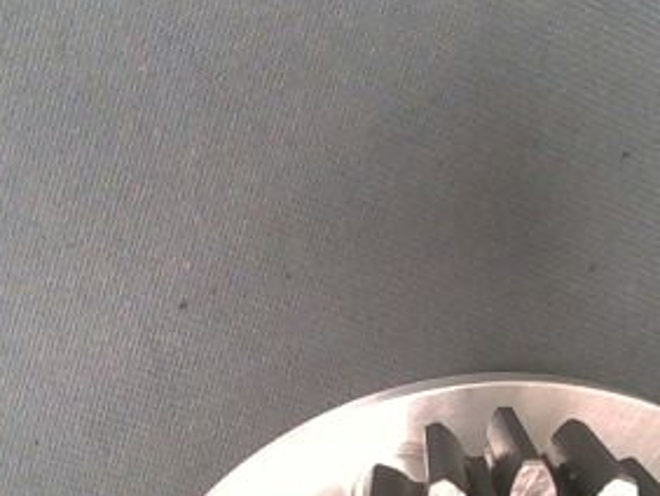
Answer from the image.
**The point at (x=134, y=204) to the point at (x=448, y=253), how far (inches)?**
1.9 inches

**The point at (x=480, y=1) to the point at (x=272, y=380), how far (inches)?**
2.5 inches

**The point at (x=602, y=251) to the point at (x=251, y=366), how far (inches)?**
2.3 inches

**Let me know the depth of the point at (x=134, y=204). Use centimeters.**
13.9 centimeters

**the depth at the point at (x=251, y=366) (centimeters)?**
14.1 centimeters

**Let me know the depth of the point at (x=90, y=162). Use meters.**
0.139 meters

